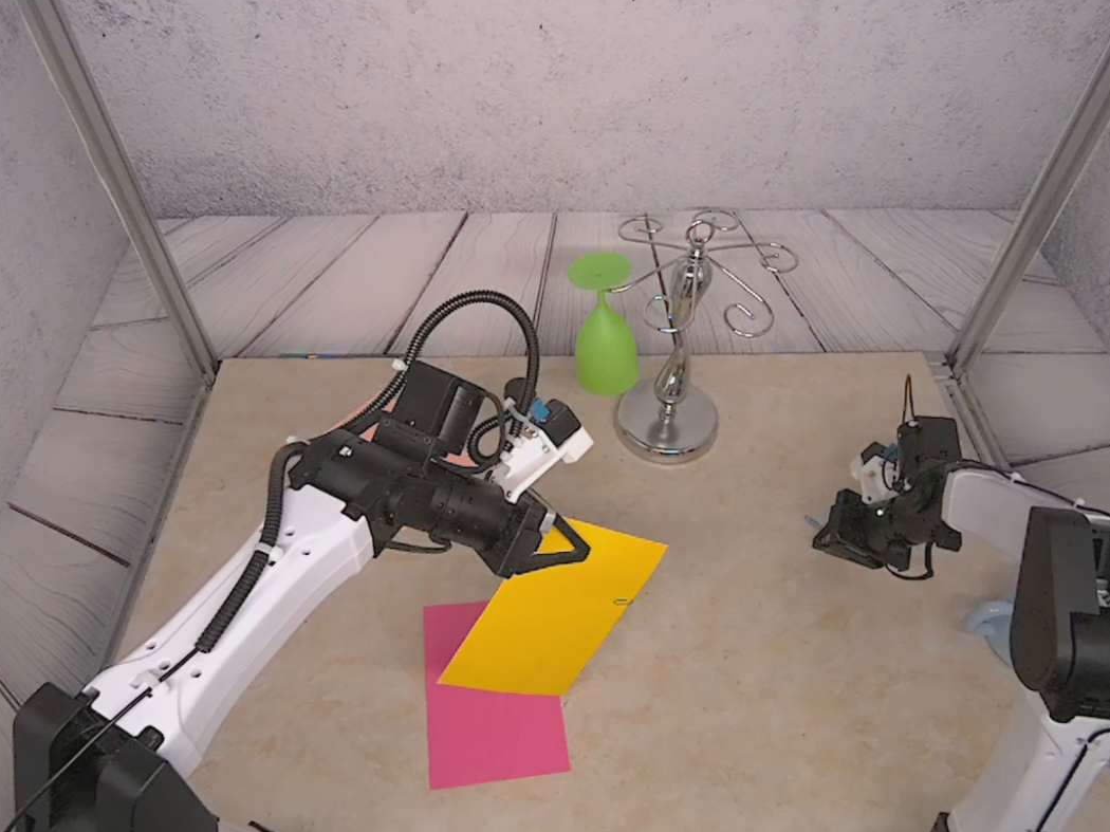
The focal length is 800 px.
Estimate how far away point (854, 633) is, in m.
0.95
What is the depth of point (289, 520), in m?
0.52
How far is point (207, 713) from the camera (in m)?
0.44
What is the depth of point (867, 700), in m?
0.89
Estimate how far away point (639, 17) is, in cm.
89.0
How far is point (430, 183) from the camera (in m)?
1.05
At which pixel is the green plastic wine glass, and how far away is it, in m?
(606, 365), 1.016 m
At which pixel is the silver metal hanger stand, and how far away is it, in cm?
(711, 243), 92.5 cm
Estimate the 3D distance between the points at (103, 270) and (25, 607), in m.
0.42
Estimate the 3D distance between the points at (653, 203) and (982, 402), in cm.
61.6
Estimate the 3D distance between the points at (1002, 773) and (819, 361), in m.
0.74
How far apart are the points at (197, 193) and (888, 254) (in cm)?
95.5
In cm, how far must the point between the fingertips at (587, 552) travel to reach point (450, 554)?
12.8
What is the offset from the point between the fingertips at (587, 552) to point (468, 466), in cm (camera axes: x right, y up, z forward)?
-10.1, 8.1, -5.9
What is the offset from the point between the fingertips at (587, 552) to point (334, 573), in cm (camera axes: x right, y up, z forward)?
-17.5, 2.0, -20.2
